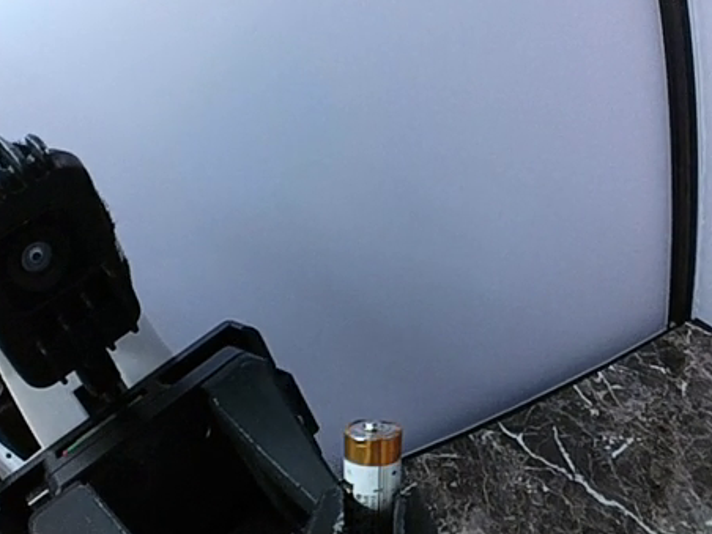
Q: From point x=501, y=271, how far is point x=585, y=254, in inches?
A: Just about 5 in.
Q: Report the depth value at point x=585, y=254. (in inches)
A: It's 27 in away.
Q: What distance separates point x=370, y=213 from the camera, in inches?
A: Depth: 22 in.
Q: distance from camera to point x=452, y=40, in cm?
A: Around 52 cm.
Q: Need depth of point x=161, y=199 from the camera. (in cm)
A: Around 50 cm.
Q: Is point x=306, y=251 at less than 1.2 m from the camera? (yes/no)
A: yes
